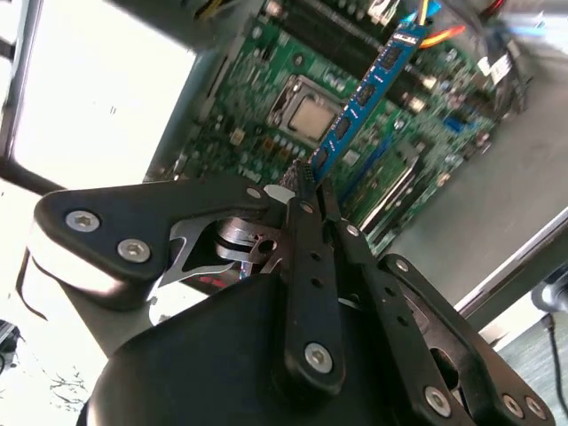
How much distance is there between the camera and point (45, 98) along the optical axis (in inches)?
7.66

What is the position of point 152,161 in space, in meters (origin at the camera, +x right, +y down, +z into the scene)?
(-0.080, -0.030, 0.215)

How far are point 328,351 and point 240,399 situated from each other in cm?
1.9

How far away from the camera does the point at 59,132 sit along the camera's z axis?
0.671ft

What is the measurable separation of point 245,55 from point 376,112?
0.132 meters

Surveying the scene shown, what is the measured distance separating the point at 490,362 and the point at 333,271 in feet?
0.158

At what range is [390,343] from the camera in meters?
0.077

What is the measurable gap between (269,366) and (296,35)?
0.959 ft

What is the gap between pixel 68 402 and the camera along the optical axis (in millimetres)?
1724

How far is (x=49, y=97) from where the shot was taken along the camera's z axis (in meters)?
0.194

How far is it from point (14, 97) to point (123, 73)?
64mm

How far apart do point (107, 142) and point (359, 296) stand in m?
0.178

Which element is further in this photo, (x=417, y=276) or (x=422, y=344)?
(x=417, y=276)

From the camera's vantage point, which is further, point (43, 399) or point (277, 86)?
point (43, 399)

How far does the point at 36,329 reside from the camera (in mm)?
84

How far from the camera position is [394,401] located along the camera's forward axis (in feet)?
0.228

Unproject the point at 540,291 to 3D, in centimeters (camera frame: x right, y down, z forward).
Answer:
(33.8, 10.7, 45.7)

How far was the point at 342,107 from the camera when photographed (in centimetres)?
32.8

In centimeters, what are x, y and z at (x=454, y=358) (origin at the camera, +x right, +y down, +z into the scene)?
(4.8, 4.1, 9.7)

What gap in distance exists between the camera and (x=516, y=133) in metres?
0.309

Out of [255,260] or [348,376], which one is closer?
[348,376]

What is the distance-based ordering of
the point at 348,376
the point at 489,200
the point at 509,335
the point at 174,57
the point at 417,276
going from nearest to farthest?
the point at 348,376 → the point at 417,276 → the point at 174,57 → the point at 489,200 → the point at 509,335

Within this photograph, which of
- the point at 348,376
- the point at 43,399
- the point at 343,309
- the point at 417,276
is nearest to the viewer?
the point at 348,376
